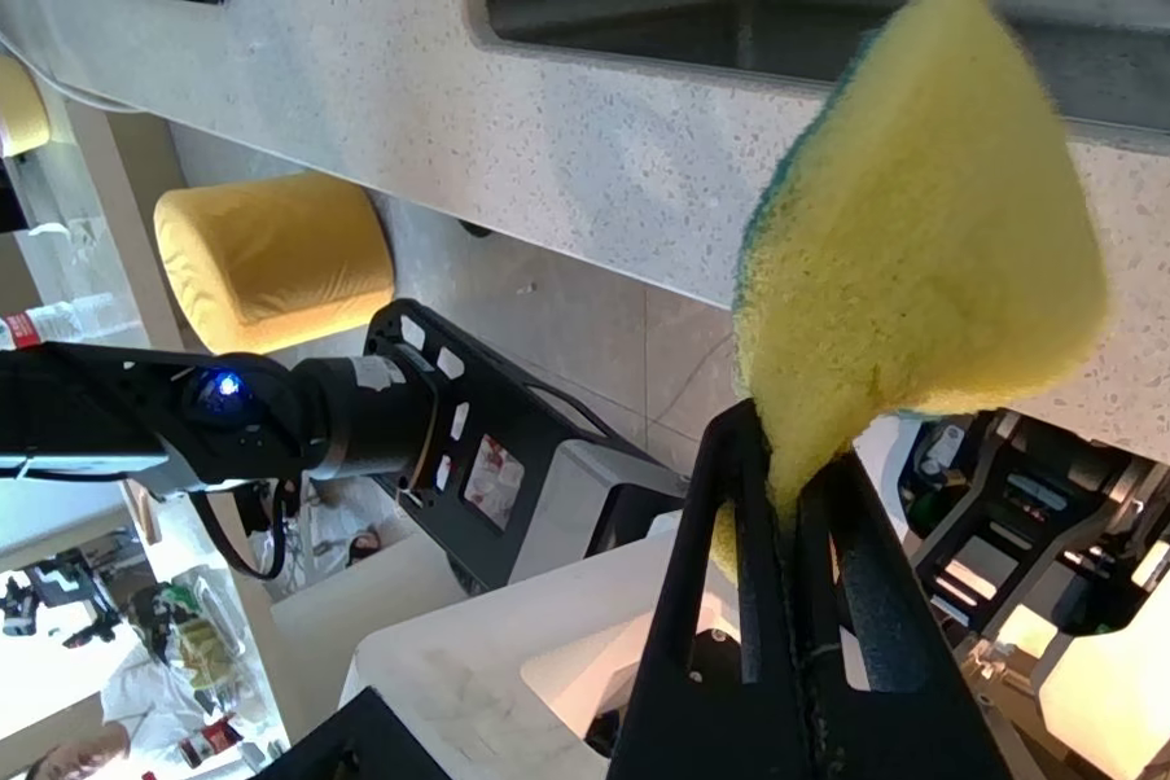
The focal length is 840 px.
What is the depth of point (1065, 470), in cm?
99.4
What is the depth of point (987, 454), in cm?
103.5
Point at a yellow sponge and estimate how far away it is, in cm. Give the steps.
Location: (274, 244)
Opposite edges: (264, 180), (287, 345)
Size in pixels = √((287 - 264)² + (345 - 180)²) = 167 px
True size ≈ 40.8 cm
Distance from the camera = focal length × true size / size in pixels = 840 × 40.8 / 167 = 205.2 cm
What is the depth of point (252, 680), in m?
1.481
